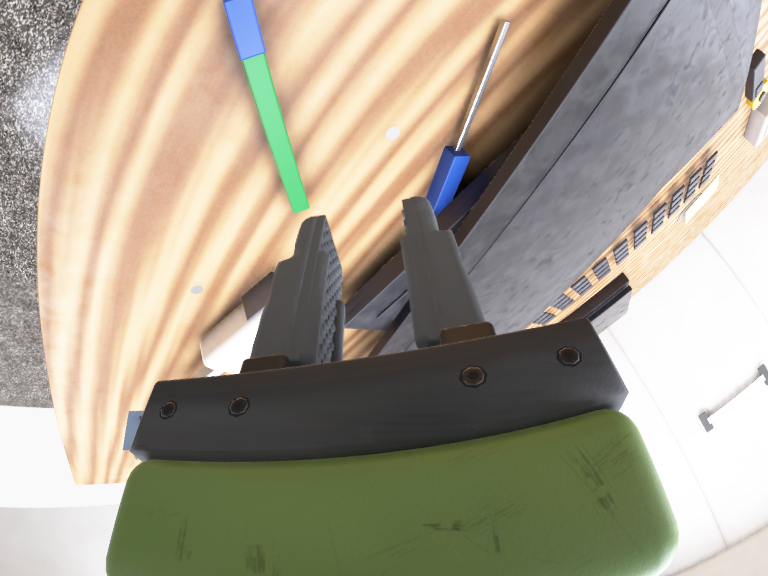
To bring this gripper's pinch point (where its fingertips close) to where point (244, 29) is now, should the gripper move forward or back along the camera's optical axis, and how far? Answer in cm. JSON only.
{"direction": "forward", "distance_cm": 5.3}

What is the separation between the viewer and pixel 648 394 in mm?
1794

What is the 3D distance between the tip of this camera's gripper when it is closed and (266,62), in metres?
0.19

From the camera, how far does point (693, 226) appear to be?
134.2 centimetres

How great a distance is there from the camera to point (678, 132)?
460mm

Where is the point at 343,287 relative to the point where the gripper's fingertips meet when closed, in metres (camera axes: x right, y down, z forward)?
(-0.054, 0.021, 0.400)

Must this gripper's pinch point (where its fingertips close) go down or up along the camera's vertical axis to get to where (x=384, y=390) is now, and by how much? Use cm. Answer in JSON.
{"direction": "down", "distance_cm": 3.9}

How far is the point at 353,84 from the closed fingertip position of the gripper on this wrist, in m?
0.22

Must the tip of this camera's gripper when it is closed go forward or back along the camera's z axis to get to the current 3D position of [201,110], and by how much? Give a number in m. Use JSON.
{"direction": "forward", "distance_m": 0.105}

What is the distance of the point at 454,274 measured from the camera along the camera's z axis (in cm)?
9.9

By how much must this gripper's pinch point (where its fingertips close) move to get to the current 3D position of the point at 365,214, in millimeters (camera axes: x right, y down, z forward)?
(-17, -67, 294)

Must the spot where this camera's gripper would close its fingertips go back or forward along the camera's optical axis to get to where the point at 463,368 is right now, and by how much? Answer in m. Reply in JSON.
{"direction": "back", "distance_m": 0.089}

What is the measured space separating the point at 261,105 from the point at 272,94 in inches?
0.49

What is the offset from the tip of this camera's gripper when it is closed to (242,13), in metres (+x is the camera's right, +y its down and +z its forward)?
(-0.091, -0.165, 0.043)

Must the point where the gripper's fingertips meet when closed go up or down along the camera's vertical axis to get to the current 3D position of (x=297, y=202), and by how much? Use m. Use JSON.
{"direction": "up", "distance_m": 0.064}

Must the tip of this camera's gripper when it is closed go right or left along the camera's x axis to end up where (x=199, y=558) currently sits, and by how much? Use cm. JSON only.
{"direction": "left", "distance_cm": 2.2}

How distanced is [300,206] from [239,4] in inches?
8.27

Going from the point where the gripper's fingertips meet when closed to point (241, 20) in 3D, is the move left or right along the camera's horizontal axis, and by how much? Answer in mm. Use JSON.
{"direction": "left", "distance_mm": 92}

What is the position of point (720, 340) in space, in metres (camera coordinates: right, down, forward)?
(1.915, 0.299, 1.513)

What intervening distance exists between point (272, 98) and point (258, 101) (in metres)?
0.01
